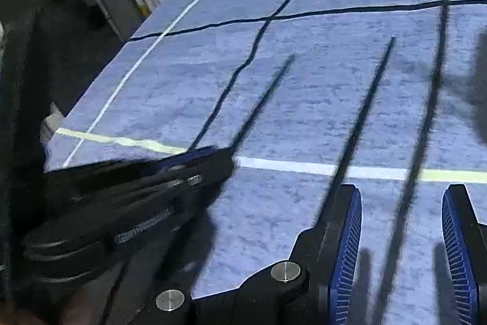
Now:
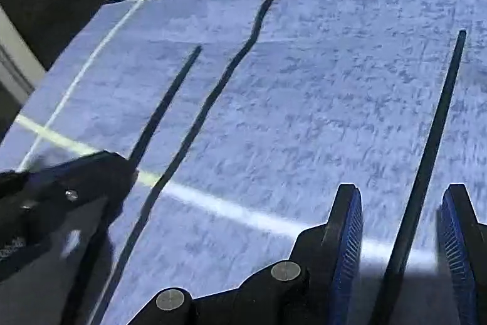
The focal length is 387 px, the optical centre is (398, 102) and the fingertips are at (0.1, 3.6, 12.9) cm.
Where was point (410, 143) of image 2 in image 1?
[352, 108]
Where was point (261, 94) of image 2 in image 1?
[257, 90]
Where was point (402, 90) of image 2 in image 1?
[350, 78]
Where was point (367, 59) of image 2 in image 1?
[328, 62]
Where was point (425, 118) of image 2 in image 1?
[363, 92]
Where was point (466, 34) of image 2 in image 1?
[395, 39]
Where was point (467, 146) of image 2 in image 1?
[388, 105]
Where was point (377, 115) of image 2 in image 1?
[333, 94]
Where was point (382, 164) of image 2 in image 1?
[335, 121]
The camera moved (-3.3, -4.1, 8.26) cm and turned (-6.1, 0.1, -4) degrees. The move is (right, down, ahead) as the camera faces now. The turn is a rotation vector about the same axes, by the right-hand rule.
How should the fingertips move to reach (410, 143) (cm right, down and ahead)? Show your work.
In image 1: (352, 108)
Lens distortion: small
Without the rotation = (352, 108) rotated by (6.1, -0.1, 4) degrees = (352, 63)
Shift in y = 63 − 143 = -80 px
Pixels from centre = 63 − 102 = -39 px
Depth = (focal length × move down − pixels from centre × move ahead) / shift = (387 × (-4.1) − (-39) × 8.26) / (-80) = (-1586.7 − (-322.14)) / (-80) = -1264.56 / (-80) = 15.8 cm
Right of the camera = (x − centre x) × depth / focal length = (410 − 398) × 15.8 / 387 = 0.5 cm
Down from the camera = (y − centre y) × depth / focal length = (143 − 102) × 15.8 / 387 = 1.7 cm
Offset = (right, down, depth) − fingertips = (0.5, 1.7, 15.8) − (0.1, 3.6, 12.9) = (0.4, -1.9, 2.9) cm
If I closed now, would that point be between the fingertips? no
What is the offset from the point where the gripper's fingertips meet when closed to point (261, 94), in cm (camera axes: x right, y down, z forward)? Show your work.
In image 1: (257, 90)
Lens distortion: small
Without the rotation = (257, 90) rotated by (6.1, -0.1, 4) degrees = (257, 38)
Shift in y = 38 − 94 = -56 px
Pixels from centre = 38 − 102 = -64 px
Depth = (focal length × move down − pixels from centre × move ahead) / shift = (387 × (-4.1) − (-64) × 8.26) / (-56) = (-1586.7 − (-528.64)) / (-56) = -1058.06 / (-56) = 18.9 cm
Right of the camera ≈ -7.0 cm
Down from the camera ≈ -0.4 cm
Offset = (right, down, depth) − fingertips = (-7.0, -0.4, 18.9) − (0.1, 3.6, 12.9) = (-7.1, -4.0, 6.0) cm
If I closed now, would that point be between the fingertips? no
